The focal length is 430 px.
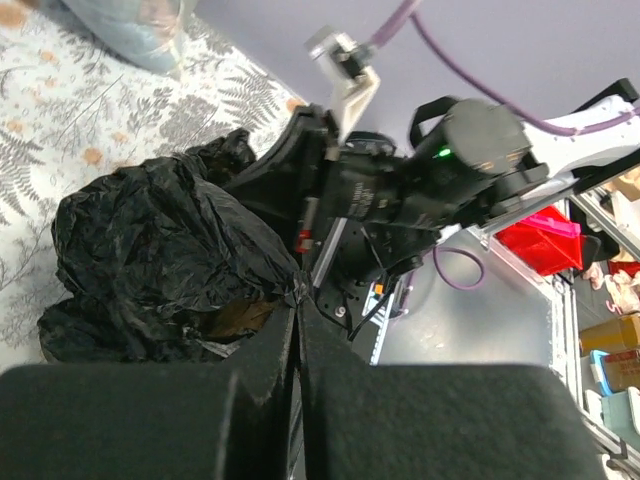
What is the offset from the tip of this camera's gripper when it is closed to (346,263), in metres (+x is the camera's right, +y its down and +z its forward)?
(0.044, 0.013, 0.454)

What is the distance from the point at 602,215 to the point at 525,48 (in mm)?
782

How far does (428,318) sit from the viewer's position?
0.683 meters

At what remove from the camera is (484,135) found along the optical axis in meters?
0.285

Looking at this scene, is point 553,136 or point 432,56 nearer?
point 553,136

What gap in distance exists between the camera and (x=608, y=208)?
1.310 meters

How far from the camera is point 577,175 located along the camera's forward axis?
1.712 ft

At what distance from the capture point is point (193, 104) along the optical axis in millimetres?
606

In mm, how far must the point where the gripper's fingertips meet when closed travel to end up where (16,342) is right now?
352

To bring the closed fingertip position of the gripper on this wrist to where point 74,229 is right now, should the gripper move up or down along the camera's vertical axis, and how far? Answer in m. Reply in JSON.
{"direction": "up", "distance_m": 0.028}

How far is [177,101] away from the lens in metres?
0.593

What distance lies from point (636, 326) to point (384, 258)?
2.393 m

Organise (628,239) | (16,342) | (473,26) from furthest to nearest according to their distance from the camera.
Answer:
(628,239)
(473,26)
(16,342)

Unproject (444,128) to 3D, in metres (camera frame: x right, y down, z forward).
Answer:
(0.080, -0.072, 0.281)

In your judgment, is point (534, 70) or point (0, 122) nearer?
point (0, 122)

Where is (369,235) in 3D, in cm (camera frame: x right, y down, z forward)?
(6.2, -0.6, 54.6)

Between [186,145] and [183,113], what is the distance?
0.179 ft

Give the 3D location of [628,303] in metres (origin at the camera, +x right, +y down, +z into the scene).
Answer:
(2.022, 0.417, 2.866)

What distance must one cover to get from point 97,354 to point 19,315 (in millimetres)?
125

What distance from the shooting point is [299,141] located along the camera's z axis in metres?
0.303

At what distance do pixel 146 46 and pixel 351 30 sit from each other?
1.074 feet

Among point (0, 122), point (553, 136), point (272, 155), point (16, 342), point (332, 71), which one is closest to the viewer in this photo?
point (332, 71)

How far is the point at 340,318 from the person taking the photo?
1.876 feet

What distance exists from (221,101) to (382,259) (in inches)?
13.35

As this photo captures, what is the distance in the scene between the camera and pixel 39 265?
0.408m

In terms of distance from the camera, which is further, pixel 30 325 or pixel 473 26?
pixel 473 26

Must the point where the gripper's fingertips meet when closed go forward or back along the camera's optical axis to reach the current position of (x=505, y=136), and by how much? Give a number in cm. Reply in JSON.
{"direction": "forward", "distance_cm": 14.0}
